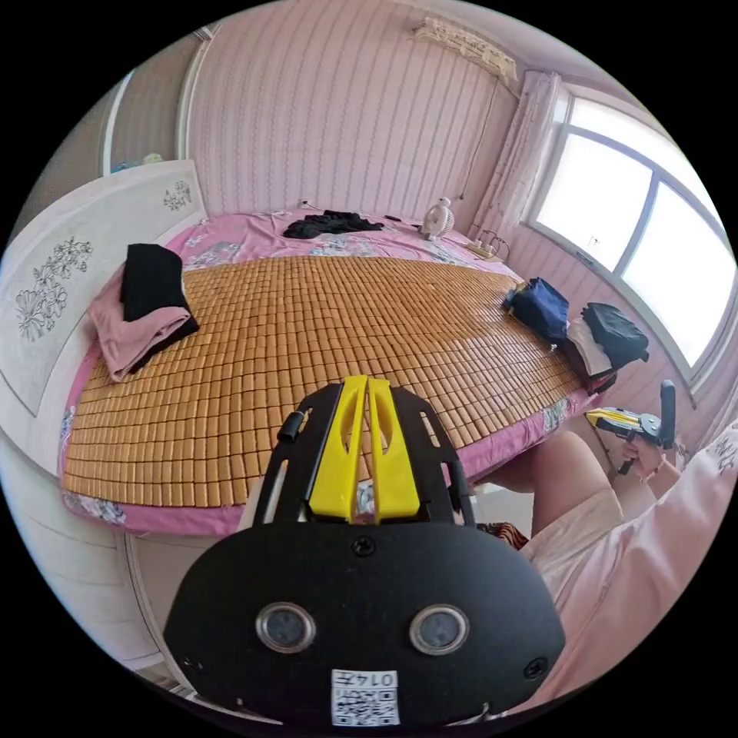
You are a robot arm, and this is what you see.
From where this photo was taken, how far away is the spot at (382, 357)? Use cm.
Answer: 65.1 cm
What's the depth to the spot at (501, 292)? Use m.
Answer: 1.245 m
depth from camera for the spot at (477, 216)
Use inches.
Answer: 91.2 in
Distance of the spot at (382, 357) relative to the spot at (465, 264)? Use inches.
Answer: 51.6 in
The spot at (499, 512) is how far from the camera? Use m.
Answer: 1.019 m
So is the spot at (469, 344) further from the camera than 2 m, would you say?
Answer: No
